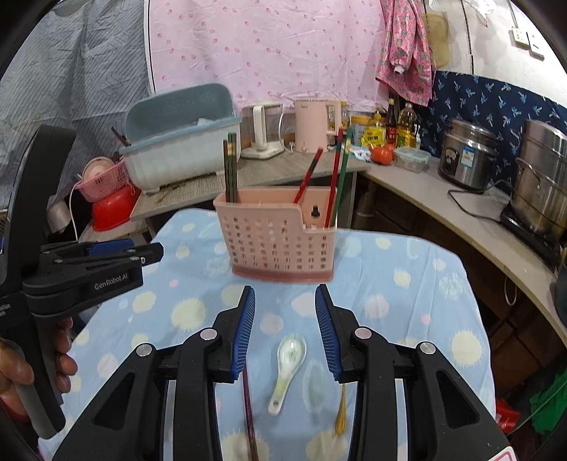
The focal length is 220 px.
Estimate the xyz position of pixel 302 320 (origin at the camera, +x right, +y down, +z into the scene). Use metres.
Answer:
(0.026, 0.121, 0.310)

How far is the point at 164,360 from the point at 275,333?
0.248 meters

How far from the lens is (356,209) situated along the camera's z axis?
96.3cm

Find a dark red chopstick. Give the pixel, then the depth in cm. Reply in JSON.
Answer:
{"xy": [247, 408], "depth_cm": 20.5}

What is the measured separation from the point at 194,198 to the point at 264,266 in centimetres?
32.5

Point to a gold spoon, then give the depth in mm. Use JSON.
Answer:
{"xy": [340, 411], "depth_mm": 193}

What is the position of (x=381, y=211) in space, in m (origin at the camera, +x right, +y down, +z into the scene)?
(0.415, -0.119, 0.880)

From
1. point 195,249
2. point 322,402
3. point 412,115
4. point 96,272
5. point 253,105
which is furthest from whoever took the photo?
point 412,115

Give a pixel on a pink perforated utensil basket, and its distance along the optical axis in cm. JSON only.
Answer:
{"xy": [279, 245], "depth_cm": 33.5}

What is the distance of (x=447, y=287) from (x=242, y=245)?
1.213 ft

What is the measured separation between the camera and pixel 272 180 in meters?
0.620

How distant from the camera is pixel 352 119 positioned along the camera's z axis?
91.3 centimetres

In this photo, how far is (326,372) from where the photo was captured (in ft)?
0.786

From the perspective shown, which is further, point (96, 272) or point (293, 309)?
point (293, 309)

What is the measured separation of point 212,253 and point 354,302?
30.1cm

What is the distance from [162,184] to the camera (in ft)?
2.019

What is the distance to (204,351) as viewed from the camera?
0.067 meters

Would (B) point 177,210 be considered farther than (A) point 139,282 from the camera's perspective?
Yes

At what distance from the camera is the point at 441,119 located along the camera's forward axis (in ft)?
2.718

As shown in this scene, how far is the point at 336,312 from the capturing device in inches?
3.70

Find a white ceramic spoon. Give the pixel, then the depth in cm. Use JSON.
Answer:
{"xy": [289, 369], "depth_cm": 24.3}
